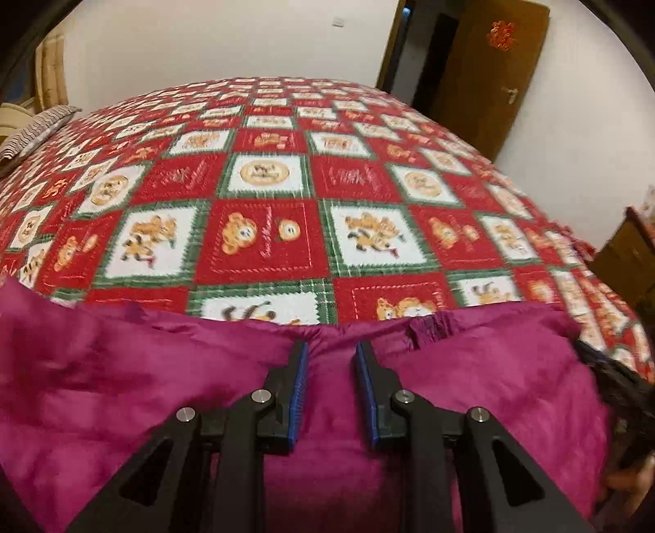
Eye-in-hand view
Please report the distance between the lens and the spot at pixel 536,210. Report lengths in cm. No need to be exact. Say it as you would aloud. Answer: thirty-five centimetres
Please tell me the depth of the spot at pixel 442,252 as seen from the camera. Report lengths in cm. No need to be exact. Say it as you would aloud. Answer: twenty-two centimetres
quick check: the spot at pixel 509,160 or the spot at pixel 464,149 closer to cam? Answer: the spot at pixel 464,149
